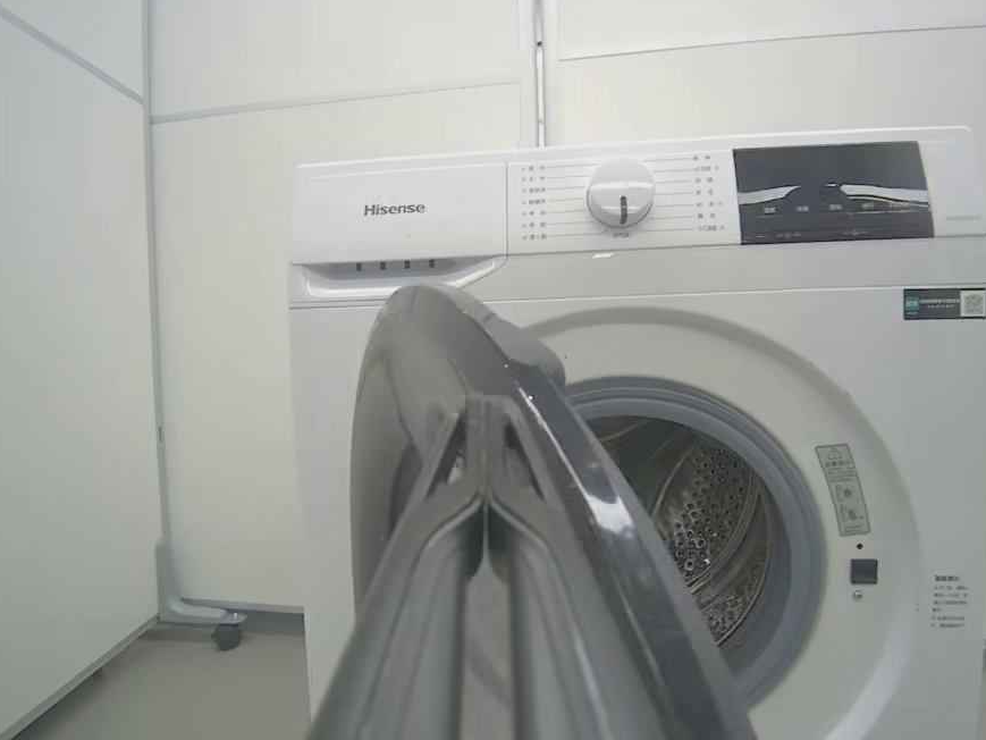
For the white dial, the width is 2 inches.
